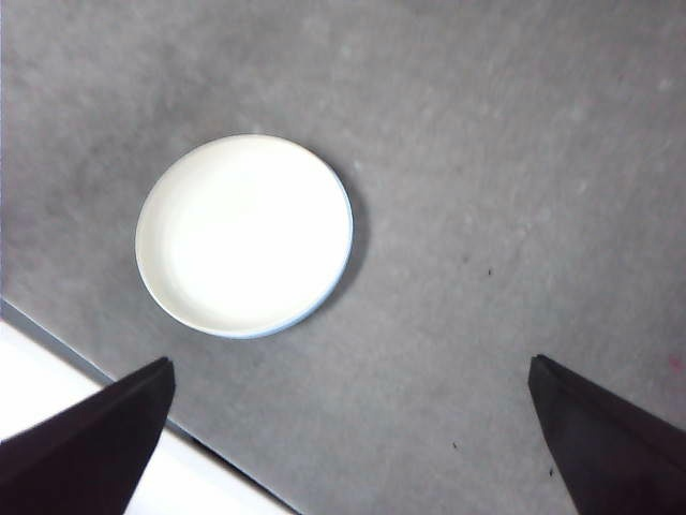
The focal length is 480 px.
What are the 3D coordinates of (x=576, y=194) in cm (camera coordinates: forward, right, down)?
(44.8, 20.7, -5.7)

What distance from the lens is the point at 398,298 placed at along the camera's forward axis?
0.437 meters

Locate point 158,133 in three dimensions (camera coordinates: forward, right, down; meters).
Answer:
(0.551, -0.219, -0.139)

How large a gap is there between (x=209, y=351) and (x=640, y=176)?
430 mm

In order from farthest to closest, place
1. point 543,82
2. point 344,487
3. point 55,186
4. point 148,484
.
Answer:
point 55,186
point 543,82
point 148,484
point 344,487

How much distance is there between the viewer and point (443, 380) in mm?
409

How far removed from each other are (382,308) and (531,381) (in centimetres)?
31.3

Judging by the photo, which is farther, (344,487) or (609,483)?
(344,487)

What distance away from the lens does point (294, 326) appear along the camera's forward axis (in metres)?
0.446

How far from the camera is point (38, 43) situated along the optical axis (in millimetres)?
632

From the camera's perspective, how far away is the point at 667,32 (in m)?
0.492

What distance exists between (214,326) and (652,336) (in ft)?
1.214

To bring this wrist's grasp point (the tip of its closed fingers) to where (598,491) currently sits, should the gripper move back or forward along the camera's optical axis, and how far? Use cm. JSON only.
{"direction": "back", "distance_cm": 2.9}

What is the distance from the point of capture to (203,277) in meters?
0.464

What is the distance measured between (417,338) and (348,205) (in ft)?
0.452

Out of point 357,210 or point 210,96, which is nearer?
point 357,210

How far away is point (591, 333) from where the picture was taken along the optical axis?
40.5cm

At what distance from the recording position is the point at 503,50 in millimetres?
516

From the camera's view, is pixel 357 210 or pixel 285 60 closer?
pixel 357 210

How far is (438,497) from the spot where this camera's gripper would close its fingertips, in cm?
31.1

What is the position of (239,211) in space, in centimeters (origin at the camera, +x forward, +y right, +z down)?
(48.4, -11.2, -4.4)

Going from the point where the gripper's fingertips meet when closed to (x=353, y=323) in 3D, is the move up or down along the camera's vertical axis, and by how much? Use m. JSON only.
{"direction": "down", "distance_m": 0.031}

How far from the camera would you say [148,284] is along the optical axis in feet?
1.453

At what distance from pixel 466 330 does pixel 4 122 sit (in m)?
0.599

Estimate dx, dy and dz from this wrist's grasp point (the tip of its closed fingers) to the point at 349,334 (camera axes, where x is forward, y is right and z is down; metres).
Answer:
(0.311, -0.002, 0.041)

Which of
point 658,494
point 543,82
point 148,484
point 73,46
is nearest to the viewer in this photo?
point 658,494

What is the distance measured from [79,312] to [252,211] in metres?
0.201
